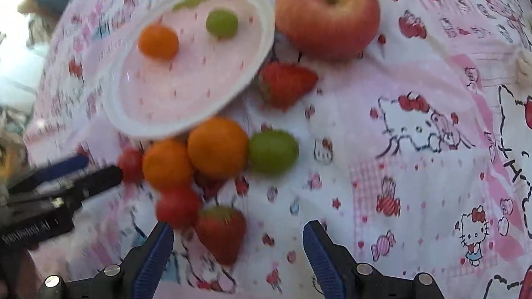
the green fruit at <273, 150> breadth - 3.2 cm.
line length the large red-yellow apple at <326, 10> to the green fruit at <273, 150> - 10.1 cm.
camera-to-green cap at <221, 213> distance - 13.7 cm.
